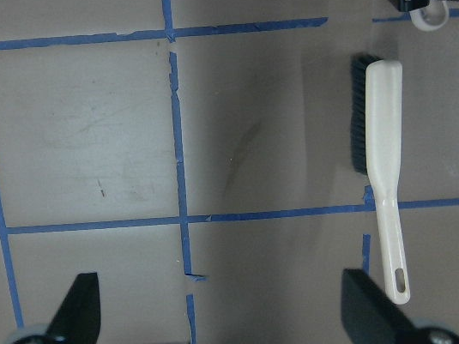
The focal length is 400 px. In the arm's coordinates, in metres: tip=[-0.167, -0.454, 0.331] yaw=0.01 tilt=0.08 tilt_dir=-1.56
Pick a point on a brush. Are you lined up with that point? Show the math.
Brush: at (376, 124)
Going straight down, the gripper lands at: (198, 134)
Offset right in the image: about 0.194 m
Offset up in the image: about 0.016 m
Image right, in the arm's axes = (cos(yaw), sin(yaw)) = (cos(0.01), sin(0.01)) = (1.000, 0.010)
Image up, in the arm's axes = (-sin(yaw), cos(yaw)) = (-0.010, 1.000)
Move = offset right * image right + offset up * image up = 0.194 * (1.000, 0.010) + 0.016 * (-0.010, 1.000) = (0.194, 0.018) m
New position = tip + move = (-0.167, -0.454) + (0.194, 0.018) = (0.027, -0.436) m
Distance to move = sqrt(0.194^2 + 0.018^2) = 0.195 m
Lined up (within 0.02 m)? 0.195 >= 0.02, so no
